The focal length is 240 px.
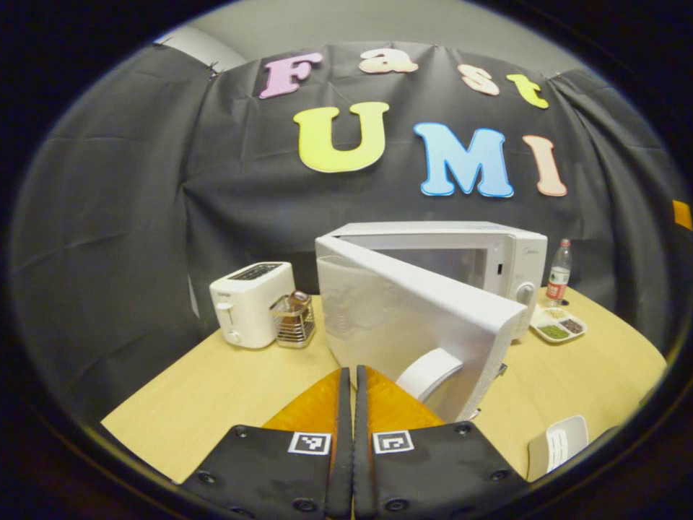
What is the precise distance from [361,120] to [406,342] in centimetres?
80.8

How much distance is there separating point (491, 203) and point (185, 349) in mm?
1303

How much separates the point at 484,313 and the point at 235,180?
0.877m

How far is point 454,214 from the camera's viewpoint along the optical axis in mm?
707

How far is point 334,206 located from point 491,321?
0.697 metres

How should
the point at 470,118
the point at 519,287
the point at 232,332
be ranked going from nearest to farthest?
the point at 519,287 < the point at 232,332 < the point at 470,118

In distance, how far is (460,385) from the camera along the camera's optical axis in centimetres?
11.1

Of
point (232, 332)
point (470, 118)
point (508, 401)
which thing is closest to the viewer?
point (508, 401)

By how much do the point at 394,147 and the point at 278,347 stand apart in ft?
2.500

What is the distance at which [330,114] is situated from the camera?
2.228ft

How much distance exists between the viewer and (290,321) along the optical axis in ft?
1.567

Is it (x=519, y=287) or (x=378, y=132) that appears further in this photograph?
(x=378, y=132)

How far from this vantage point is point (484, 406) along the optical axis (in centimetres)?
23.8

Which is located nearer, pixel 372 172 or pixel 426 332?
pixel 426 332

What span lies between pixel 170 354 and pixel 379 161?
108.8 cm

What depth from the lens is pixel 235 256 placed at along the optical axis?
808mm

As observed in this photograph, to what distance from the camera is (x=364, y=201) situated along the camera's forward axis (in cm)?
73.3

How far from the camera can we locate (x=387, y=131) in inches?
26.62

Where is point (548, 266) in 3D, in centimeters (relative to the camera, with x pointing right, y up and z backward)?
(79.5, -2.5, -64.7)

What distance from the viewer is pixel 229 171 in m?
0.733

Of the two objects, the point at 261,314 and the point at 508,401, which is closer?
the point at 508,401

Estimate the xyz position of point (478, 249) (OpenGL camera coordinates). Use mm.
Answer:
(257, 24, -398)

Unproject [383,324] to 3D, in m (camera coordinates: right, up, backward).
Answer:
(0.033, -0.065, -0.197)
